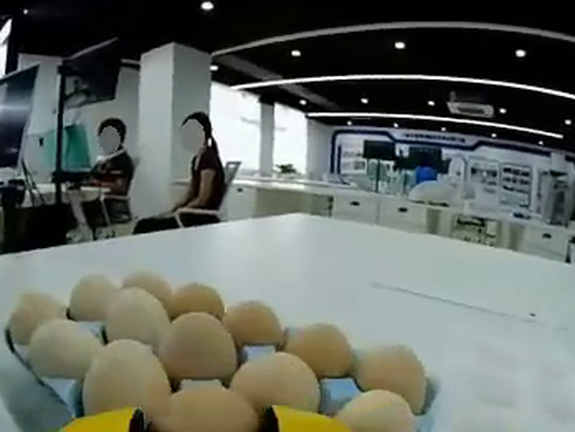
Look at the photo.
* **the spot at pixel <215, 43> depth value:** 423.2cm
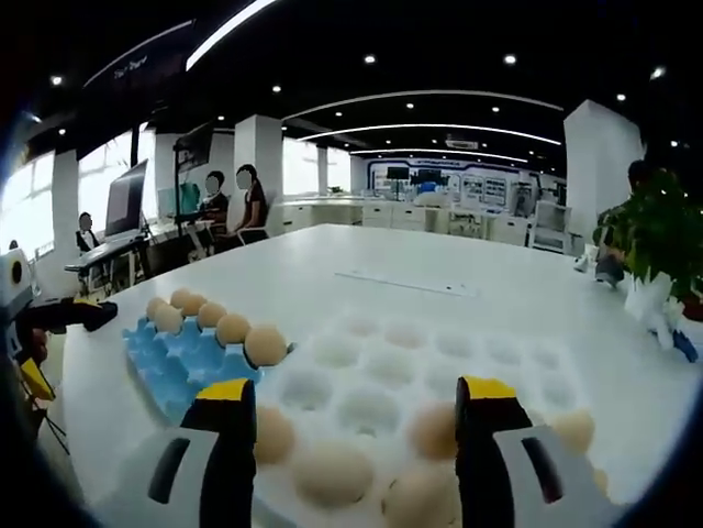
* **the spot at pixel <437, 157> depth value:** 558.0cm
